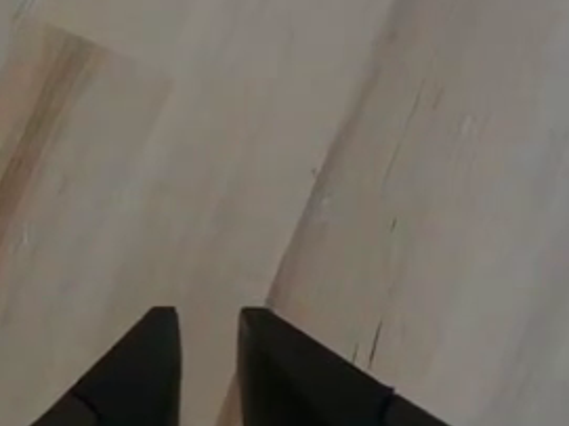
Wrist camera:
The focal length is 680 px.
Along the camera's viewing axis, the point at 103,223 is 7 inches out.
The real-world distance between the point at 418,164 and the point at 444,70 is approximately 1 inch.
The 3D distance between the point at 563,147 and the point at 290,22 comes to 3 inches.
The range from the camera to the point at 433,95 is 8 inches.
